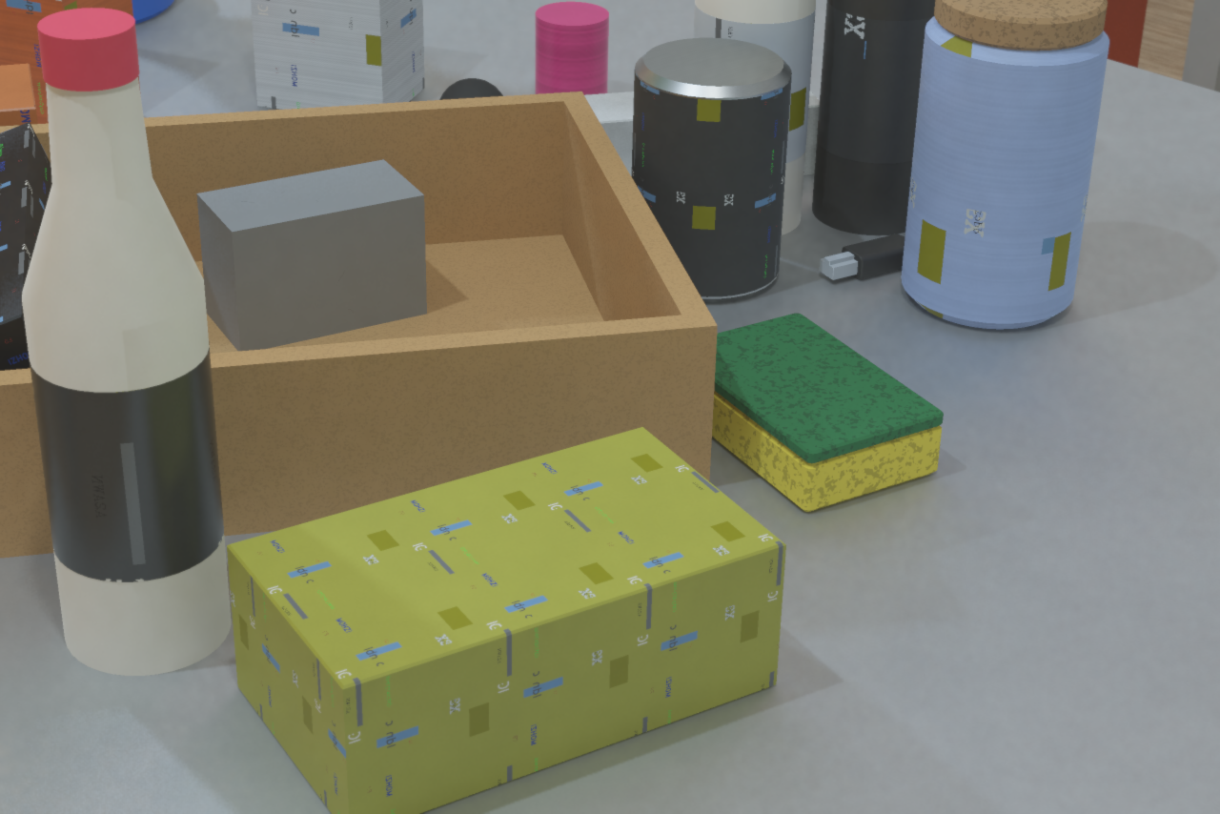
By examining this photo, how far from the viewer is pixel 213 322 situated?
99.3cm

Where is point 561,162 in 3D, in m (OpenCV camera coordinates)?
(-0.024, -0.122, 1.067)

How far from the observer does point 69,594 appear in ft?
2.470

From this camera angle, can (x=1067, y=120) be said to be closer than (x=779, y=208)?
Yes

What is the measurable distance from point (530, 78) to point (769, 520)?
1.666 ft

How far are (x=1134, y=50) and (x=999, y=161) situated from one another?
1.360m

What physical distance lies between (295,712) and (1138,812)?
280mm

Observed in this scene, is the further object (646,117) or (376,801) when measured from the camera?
(646,117)

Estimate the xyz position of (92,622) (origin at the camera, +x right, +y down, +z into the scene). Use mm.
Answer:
(-182, 76, 751)

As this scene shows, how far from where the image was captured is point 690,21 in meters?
1.386

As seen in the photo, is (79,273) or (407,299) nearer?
(79,273)

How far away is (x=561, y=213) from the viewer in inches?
42.53

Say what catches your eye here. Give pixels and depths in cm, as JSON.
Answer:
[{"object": "box", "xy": [502, 622], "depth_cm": 68.7}, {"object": "can", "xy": [715, 158], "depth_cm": 98.7}]

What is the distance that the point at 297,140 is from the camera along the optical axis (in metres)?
1.031

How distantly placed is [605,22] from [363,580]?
580 mm

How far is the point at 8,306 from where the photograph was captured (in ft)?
2.671

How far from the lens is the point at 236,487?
83.0cm

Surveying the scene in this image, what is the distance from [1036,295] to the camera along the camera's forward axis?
0.998m
